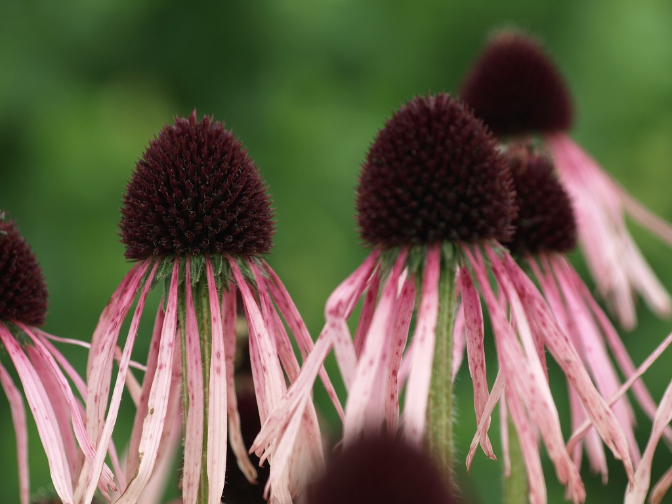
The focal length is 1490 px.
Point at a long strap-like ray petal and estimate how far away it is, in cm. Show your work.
Position in the image: (422, 351)
Endpoints: (411, 442), (436, 246)
Size in pixels = sqrt((436 - 411)^2 + (442 - 246)^2) = 198 px
Actual size: about 3.5 cm
Depth = focal length * actual size / size in pixels = 1490 * 3.5 / 198 = 26.3 cm
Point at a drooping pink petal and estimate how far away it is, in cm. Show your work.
Position in the image: (569, 364)
Endpoints: (505, 255), (632, 473)
Size in pixels = sqrt((632 - 505)^2 + (473 - 255)^2) = 252 px
Actual size: about 4.6 cm
Depth = focal length * actual size / size in pixels = 1490 * 4.6 / 252 = 27.2 cm
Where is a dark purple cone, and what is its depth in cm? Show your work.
Position in the image: (433, 178)
Endpoints: (357, 191), (507, 167)
Size in pixels = sqrt((507 - 357)^2 + (191 - 167)^2) = 152 px
Actual size: about 2.9 cm
Depth = focal length * actual size / size in pixels = 1490 * 2.9 / 152 = 28.4 cm
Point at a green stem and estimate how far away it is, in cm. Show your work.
Position in the image: (444, 375)
Endpoints: (446, 258), (450, 486)
Size in pixels = sqrt((450 - 446)^2 + (486 - 258)^2) = 228 px
Actual size: about 4.1 cm
Depth = focal length * actual size / size in pixels = 1490 * 4.1 / 228 = 26.8 cm
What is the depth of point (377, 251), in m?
0.289
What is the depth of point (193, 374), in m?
0.290
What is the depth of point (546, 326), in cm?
28.0
